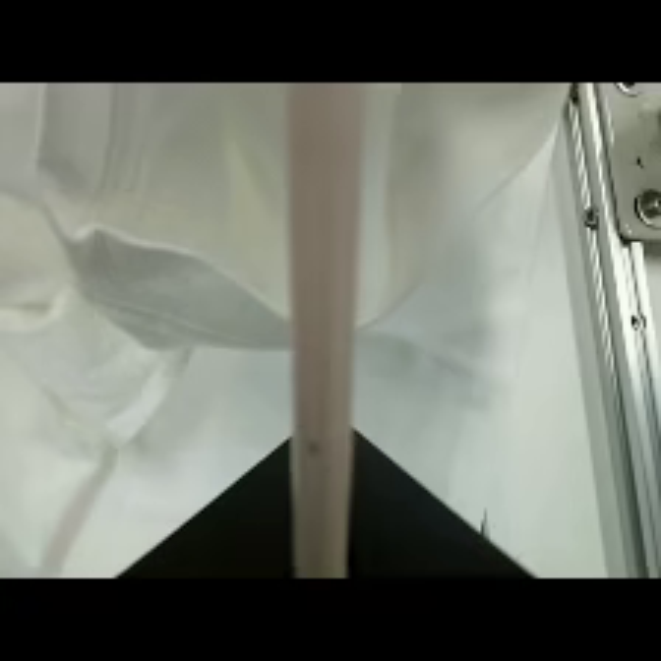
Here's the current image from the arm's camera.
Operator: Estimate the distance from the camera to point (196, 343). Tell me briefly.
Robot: Maybe 263 millimetres.
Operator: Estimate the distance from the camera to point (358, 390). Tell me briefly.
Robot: Maybe 285 millimetres.
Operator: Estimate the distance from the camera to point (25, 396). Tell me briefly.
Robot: Maybe 240 millimetres.
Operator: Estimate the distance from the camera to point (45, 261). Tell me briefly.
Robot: Maybe 248 millimetres.
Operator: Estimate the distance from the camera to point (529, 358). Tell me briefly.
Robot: Maybe 317 millimetres.
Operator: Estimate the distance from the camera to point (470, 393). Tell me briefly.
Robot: Maybe 303 millimetres.
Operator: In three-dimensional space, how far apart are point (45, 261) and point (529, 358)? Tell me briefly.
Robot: Close to 206 millimetres.
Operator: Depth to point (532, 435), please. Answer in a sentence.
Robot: I'd estimate 310 millimetres.
